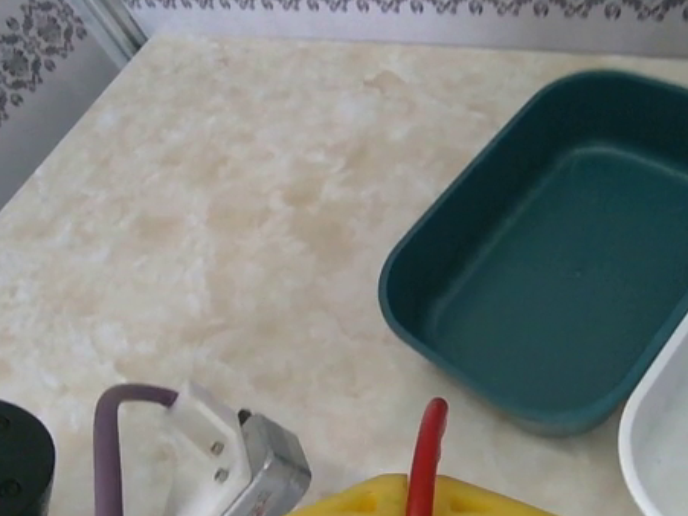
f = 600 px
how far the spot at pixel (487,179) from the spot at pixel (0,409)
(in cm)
30.9 cm
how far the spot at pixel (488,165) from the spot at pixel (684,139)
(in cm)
13.6 cm
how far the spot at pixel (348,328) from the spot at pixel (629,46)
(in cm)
33.4 cm
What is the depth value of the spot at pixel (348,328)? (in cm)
43.8 cm
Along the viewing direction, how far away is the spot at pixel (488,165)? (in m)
0.403 m
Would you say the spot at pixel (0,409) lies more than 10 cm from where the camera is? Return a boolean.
true
